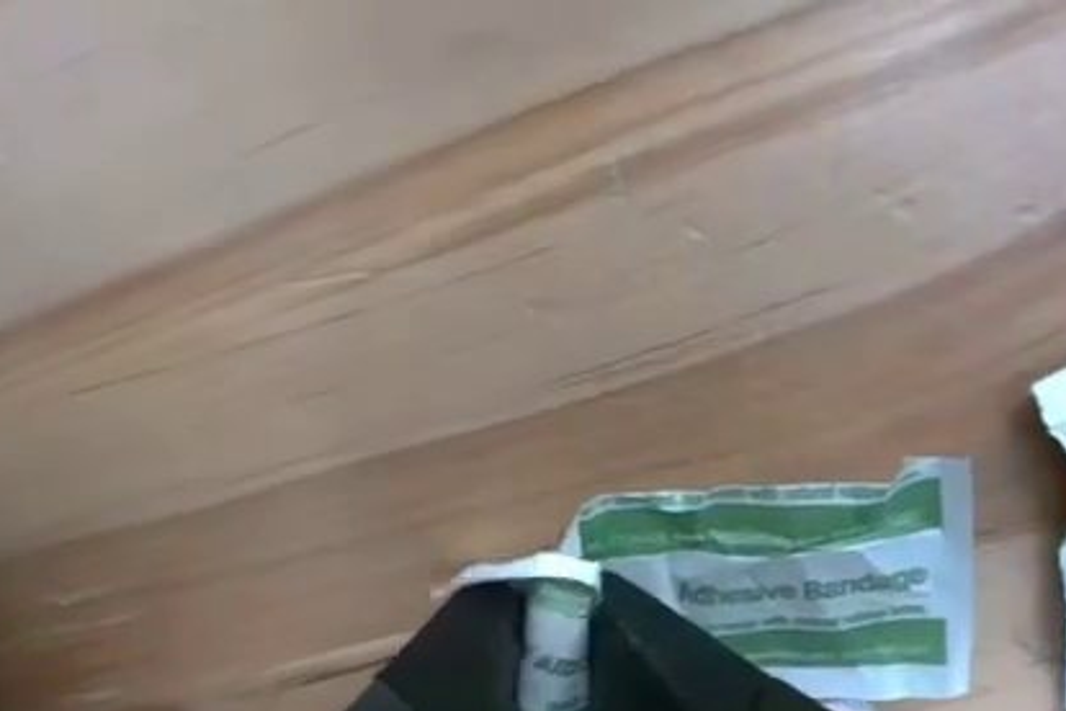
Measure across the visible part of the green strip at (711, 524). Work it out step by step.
Physical size ≈ 3.9 cm
Endpoints: (580, 532), (940, 512)
Apparent size = √((940 - 580)² + (532 - 512)²) = 361 px
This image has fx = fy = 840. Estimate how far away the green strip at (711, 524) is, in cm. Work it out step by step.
Depth = focal length × physical size / apparent size = 840 × 3.9 / 361 = 9.1 cm
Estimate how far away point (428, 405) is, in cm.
8.8
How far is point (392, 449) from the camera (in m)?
0.090
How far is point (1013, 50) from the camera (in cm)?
7.3
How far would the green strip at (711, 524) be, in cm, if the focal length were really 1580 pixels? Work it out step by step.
Depth = focal length × physical size / apparent size = 1580 × 3.9 / 361 = 17.1 cm
